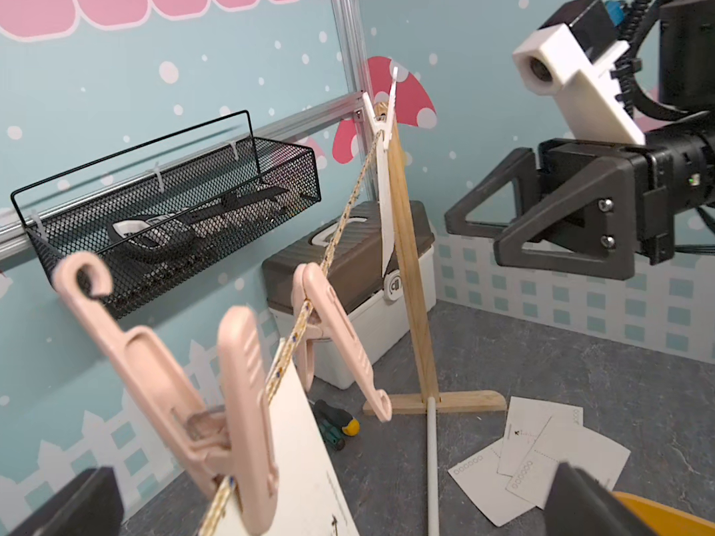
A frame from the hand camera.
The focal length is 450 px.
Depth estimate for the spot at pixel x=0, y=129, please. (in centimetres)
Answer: Estimated at 51.5 cm.
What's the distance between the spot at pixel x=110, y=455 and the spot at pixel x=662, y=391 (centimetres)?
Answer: Just about 82.0 cm.
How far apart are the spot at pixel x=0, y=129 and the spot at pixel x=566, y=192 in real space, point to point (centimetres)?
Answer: That's roughly 62.6 cm.
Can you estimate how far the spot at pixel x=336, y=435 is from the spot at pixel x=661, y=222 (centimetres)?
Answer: approx 55.3 cm
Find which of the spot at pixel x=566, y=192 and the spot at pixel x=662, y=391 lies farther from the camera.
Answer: The spot at pixel x=662, y=391, I'd say.
